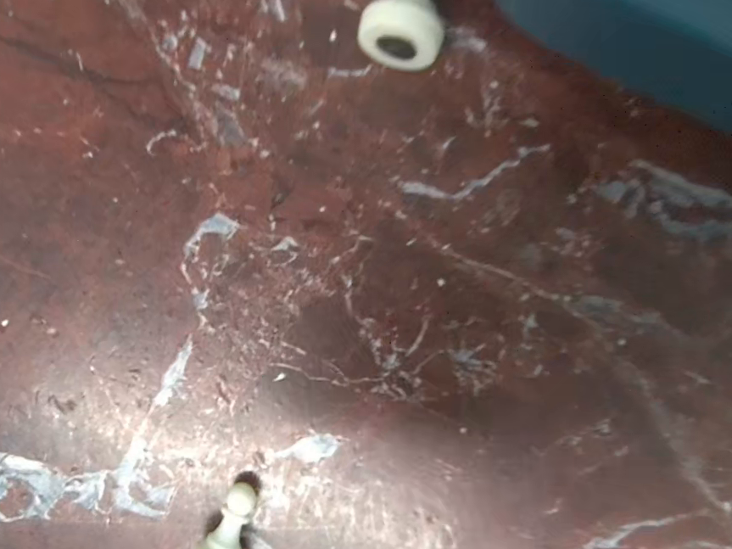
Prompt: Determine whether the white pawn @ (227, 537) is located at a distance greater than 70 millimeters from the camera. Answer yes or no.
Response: yes

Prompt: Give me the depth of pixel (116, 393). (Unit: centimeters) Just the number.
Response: 15.9

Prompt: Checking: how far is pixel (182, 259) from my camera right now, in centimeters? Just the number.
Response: 15.6

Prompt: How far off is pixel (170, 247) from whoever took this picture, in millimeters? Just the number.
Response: 156

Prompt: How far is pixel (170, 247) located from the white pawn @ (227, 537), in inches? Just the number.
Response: 3.1

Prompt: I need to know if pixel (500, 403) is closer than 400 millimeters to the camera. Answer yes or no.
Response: yes

